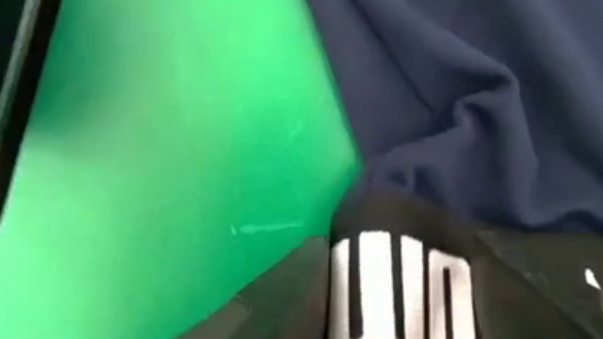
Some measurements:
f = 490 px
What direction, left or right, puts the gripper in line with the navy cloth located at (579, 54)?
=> For the navy cloth, it's right.
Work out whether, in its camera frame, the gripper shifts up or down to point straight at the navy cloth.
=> Up.
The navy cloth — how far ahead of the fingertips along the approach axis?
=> Approx. 2.8 cm.
